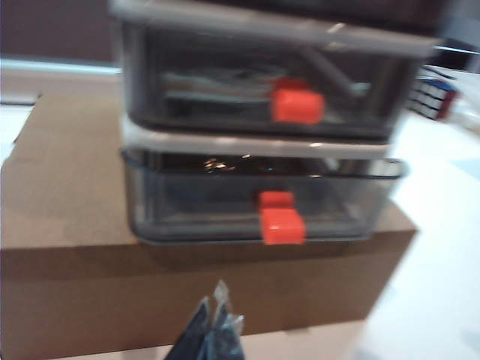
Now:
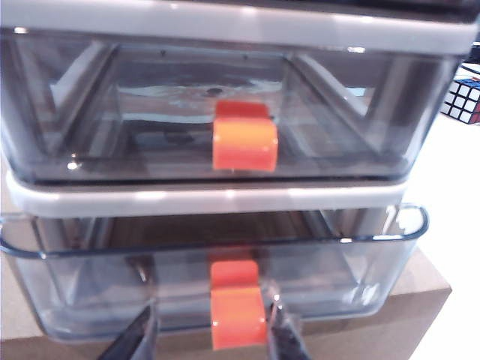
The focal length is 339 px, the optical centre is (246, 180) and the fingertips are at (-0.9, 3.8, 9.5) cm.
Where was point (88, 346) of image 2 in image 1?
[164, 253]
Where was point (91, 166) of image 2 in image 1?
[188, 115]
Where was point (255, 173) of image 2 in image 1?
[295, 128]
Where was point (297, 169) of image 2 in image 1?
[321, 129]
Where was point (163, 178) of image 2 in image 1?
[235, 128]
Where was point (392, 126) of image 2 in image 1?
[383, 103]
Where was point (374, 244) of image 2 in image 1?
[373, 180]
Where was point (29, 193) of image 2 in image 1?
[145, 131]
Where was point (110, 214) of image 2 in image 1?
[199, 151]
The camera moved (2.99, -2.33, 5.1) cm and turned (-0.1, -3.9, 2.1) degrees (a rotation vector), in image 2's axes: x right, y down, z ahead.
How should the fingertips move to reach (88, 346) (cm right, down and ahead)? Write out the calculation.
Same point in image 1: (164, 253)
Lens distortion: small
With the camera's turn undone = (164, 253) rotated by (0.1, 3.9, -2.1) degrees = (191, 254)
Disparity in x = 191 - 88 = 103 px
Pixels from centre = 191 - 246 = -55 px
Depth = (focal length · move right - pixels from centre · move ahead) / disparity = (339 · 2.99 - (-55) · 5.1) / 103 = (1013.61 - (-280.5)) / 103 = 1294.11 / 103 = 12.6 cm
Right of the camera = (x - centre x) · depth / focal length = (88 - 246) · 12.6 / 339 = -5.9 cm
Down from the camera = (y - centre y) · depth / focal length = (346 - 180) · 12.6 / 339 = 6.2 cm
Offset = (right, down, depth) - fingertips = (-5.9, 6.2, 12.6) - (-0.9, 3.8, 9.5) = (-5.0, 2.4, 3.1) cm
Would closing now pinch that exact spot? no
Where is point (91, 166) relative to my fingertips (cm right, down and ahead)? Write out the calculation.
Same point in image 1: (188, 115)
Lens distortion: small
With the camera's turn undone = (188, 115) rotated by (0.1, 3.9, -2.1) degrees = (209, 117)
Disparity in x = 209 - 91 = 118 px
Pixels from centre = 209 - 246 = -37 px
Depth = (focal length · move right - pixels from centre · move ahead) / disparity = (339 · 2.99 - (-37) · 5.1) / 118 = (1013.61 - (-188.7)) / 118 = 1202.31 / 118 = 10.2 cm
Right of the camera = (x - centre x) · depth / focal length = (91 - 246) · 10.2 / 339 = -4.7 cm
Down from the camera = (y - centre y) · depth / focal length = (166 - 180) · 10.2 / 339 = -0.4 cm
Offset = (right, down, depth) - fingertips = (-4.7, -0.4, 10.2) - (-0.9, 3.8, 9.5) = (-3.8, -4.2, 0.7) cm
Would closing now pinch that exact spot? no
